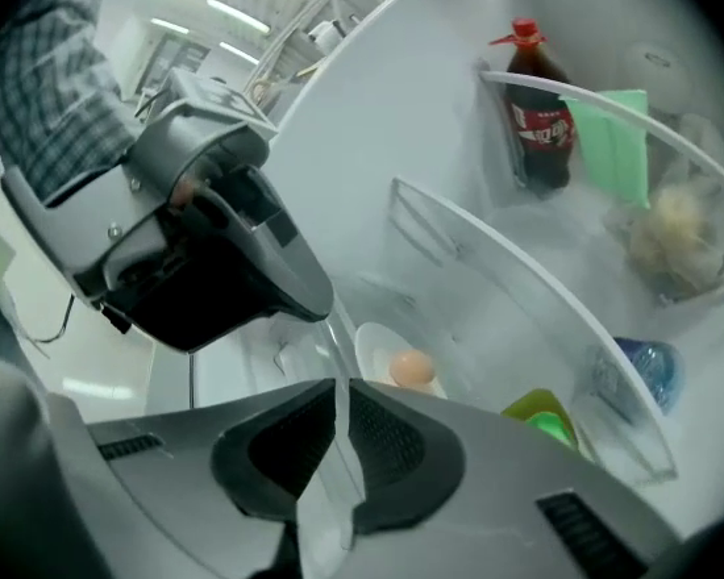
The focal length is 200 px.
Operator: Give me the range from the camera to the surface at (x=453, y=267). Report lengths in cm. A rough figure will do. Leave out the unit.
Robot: 45
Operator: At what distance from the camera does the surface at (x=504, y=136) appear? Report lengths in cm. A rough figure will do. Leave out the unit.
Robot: 25
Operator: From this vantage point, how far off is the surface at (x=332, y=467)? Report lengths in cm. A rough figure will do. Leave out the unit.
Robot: 17
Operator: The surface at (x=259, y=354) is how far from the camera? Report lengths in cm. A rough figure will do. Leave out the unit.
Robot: 28
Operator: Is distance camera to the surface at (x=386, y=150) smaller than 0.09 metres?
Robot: No.
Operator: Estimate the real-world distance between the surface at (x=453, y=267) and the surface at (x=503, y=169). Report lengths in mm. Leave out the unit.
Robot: 235
